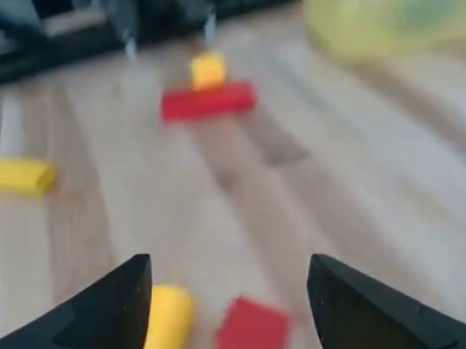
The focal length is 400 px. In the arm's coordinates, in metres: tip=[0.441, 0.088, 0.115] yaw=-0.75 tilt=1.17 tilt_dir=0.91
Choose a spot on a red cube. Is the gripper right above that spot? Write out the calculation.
Red cube: at (253, 336)
Where the gripper would land: below the image
Error right in the image ≈ 0.000 m
Error up in the image ≈ 0.028 m
Image right, in the arm's axes = (cos(yaw), sin(yaw)) = (cos(-0.75), sin(-0.75)) = (0.732, -0.682)
Image up, in the arm's axes = (-sin(yaw), cos(yaw)) = (0.682, 0.732)
Move = error right · image right + error up · image up = 0.000 · (0.732, -0.682) + 0.028 · (0.682, 0.732) = (0.019, 0.020) m
Goal = tip + move = (0.441, 0.088) + (0.019, 0.020) = (0.460, 0.108) m
Distance to move = √(0.019² + 0.020²) = 0.028 m
Lined up (within 0.02 m)? 0.028 ≥ 0.02, so no
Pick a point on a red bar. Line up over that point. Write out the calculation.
Red bar: at (208, 101)
Where the gripper would land: below the image
Error right in the image ≈ -0.018 m
Error up in the image ≈ 0.267 m
Image right, in the arm's axes = (cos(yaw), sin(yaw)) = (cos(-0.75), sin(-0.75)) = (0.732, -0.682)
Image up, in the arm's axes = (-sin(yaw), cos(yaw)) = (0.682, 0.732)
Move = error right · image right + error up · image up = -0.018 · (0.732, -0.682) + 0.267 · (0.682, 0.732) = (0.169, 0.208) m
Goal = tip + move = (0.441, 0.088) + (0.169, 0.208) = (0.610, 0.296) m
Distance to move = √(0.169² + 0.208²) = 0.268 m
Lined up before the move (within 0.02 m)? 0.268 ≥ 0.02, so no
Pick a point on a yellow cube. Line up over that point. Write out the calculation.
Yellow cube: at (208, 70)
Where the gripper would land: below the image
Error right in the image ≈ -0.015 m
Error up in the image ≈ 0.301 m
Image right, in the arm's axes = (cos(yaw), sin(yaw)) = (cos(-0.75), sin(-0.75)) = (0.732, -0.682)
Image up, in the arm's axes = (-sin(yaw), cos(yaw)) = (0.682, 0.732)
Move = error right · image right + error up · image up = -0.015 · (0.732, -0.682) + 0.301 · (0.682, 0.732) = (0.194, 0.231) m
Goal = tip + move = (0.441, 0.088) + (0.194, 0.231) = (0.635, 0.319) m
Distance to move = √(0.194² + 0.231²) = 0.302 m
Lined up before the move (within 0.02 m)? 0.302 ≥ 0.02, so no
